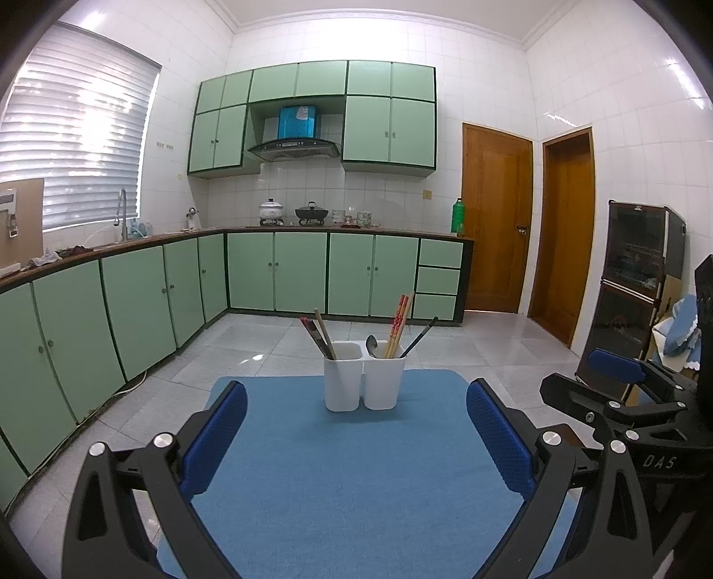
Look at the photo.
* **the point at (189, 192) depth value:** 2.15 metres.
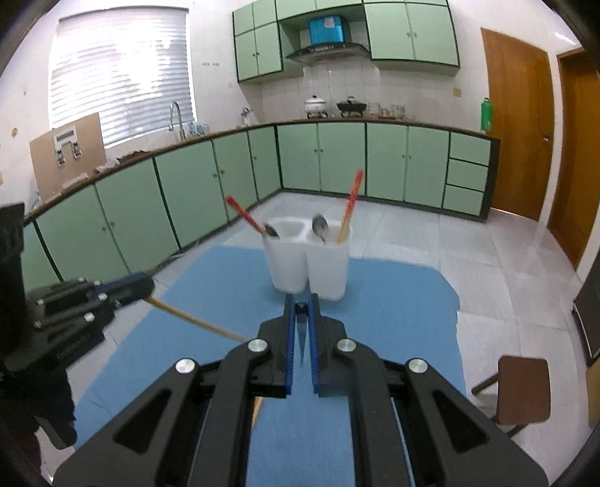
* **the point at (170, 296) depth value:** 0.44 metres.
